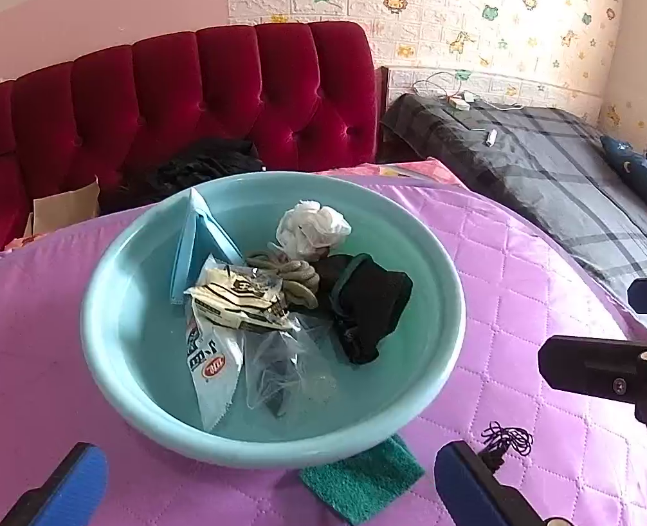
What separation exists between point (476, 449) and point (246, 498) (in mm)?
184

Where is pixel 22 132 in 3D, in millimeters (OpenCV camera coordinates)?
(-822, -419, 845)

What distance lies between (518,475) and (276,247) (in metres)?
0.280

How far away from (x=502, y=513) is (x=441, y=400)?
0.250 m

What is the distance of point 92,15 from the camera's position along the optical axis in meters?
0.868

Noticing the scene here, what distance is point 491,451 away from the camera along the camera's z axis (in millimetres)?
262

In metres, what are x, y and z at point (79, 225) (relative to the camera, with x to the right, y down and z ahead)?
(-0.313, -0.061, 0.445)

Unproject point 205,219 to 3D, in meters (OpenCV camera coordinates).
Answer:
(-0.088, -0.035, 0.291)

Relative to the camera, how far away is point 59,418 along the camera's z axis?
0.259 metres

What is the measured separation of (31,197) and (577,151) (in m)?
1.972

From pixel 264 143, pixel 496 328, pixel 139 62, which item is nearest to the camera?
pixel 496 328

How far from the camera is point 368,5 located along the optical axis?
1.167 metres

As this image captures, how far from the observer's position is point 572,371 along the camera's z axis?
0.361 ft

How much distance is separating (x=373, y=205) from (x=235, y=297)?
0.502 feet

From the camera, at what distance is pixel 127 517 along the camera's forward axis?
0.213 metres

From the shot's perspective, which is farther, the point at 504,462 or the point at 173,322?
the point at 173,322

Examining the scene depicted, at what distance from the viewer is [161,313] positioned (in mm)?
319

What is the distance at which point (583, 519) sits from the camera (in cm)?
22.2

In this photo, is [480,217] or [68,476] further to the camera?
[480,217]

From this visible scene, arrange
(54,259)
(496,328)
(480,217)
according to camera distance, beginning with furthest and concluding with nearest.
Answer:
(480,217) > (54,259) > (496,328)

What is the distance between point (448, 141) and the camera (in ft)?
3.912

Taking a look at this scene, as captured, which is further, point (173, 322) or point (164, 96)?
point (164, 96)

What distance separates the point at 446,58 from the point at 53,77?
4.496 feet
